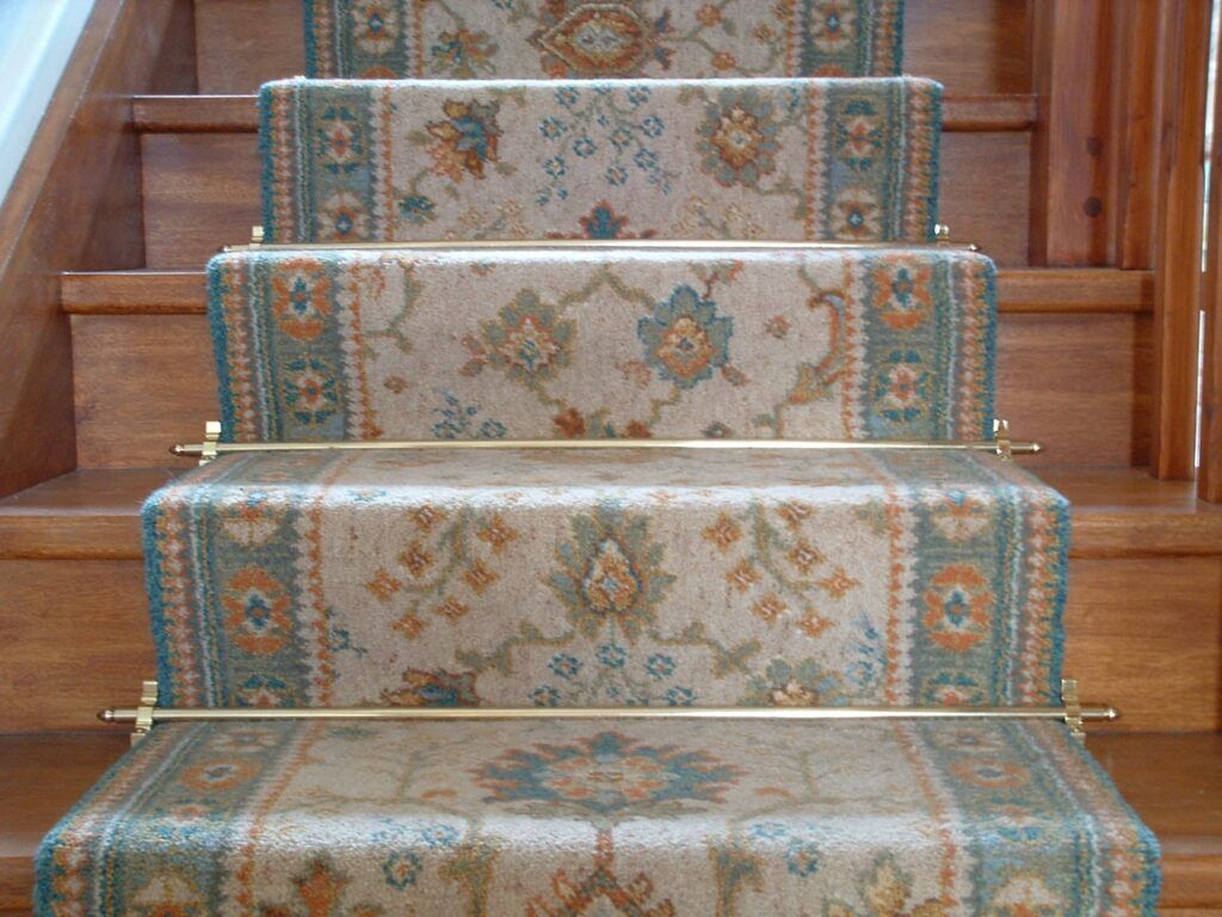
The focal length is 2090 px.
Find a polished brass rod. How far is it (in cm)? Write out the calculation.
Pixel: (581, 713)
Endpoints: (98, 713), (1117, 713)
Apparent size = 1117 - 98 = 1019 px
Physical size ≈ 76.4 cm
Distance from the camera = focal length · physical size / apparent size = 2090 · 76.4 / 1019 = 156.7 cm
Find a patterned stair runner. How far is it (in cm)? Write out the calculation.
Pixel: (606, 582)
Endpoints: (152, 582), (1061, 582)
Apparent size = 1061 - 152 = 909 px
Physical size ≈ 68.4 cm
Distance from the camera = focal length · physical size / apparent size = 2090 · 68.4 / 909 = 157.3 cm
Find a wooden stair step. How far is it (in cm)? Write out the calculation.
Pixel: (1013, 290)
Endpoints: (60, 297), (1153, 290)
Apparent size = √((1153 - 60)² + (297 - 290)²) = 1093 px
Physical size ≈ 93.0 cm
Distance from the camera = focal length · physical size / apparent size = 2090 · 93.0 / 1093 = 177.8 cm
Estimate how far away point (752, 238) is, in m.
1.896
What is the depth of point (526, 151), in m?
1.896
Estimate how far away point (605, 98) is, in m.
1.892
